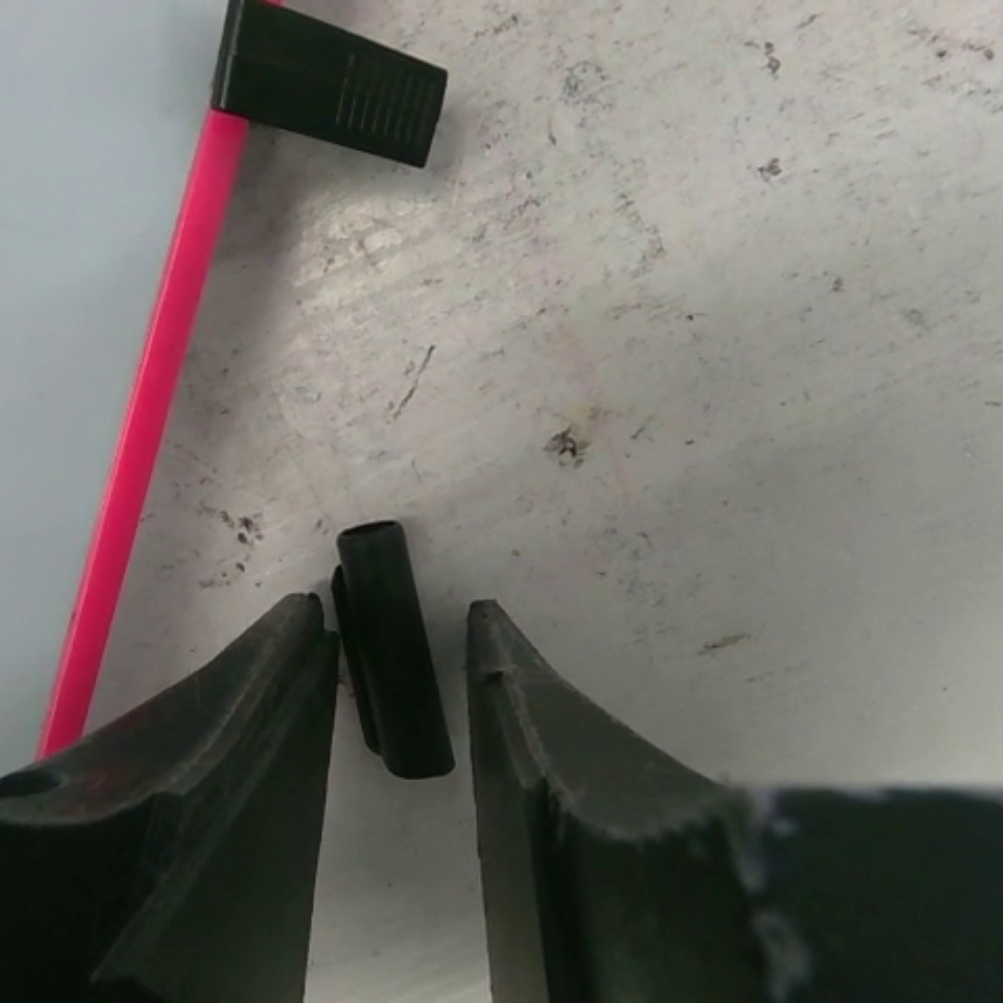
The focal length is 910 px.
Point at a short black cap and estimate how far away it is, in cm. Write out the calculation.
Pixel: (314, 82)
Edges: (221, 50), (439, 114)
Size in the image = sqrt((439 - 221)**2 + (114 - 50)**2) = 227 px
Real size ~ 2.9 cm
Distance = focal length * real size / size in the image = 910 * 2.9 / 227 = 11.6 cm
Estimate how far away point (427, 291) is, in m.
0.142
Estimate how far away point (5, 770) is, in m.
0.122
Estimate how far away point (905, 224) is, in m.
0.135
